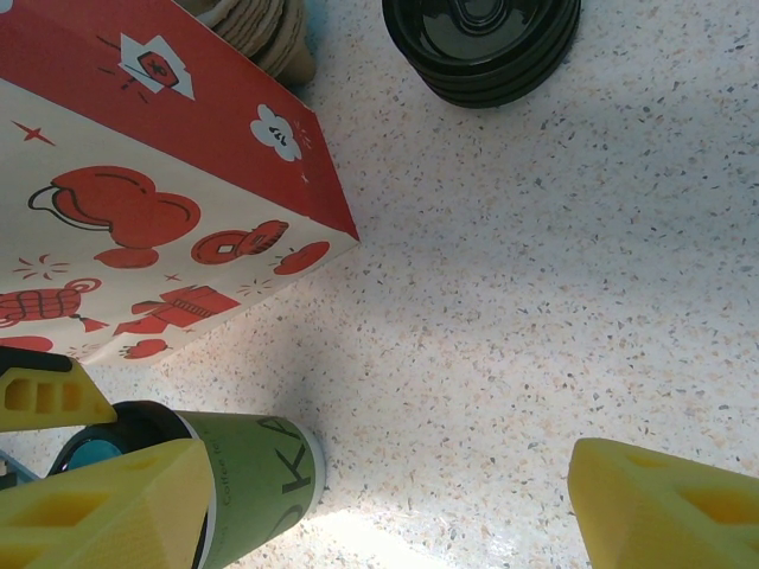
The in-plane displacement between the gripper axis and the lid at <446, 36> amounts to three centimetres right and eight centimetres up.
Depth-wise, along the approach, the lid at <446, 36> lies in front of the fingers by twenty centimetres.
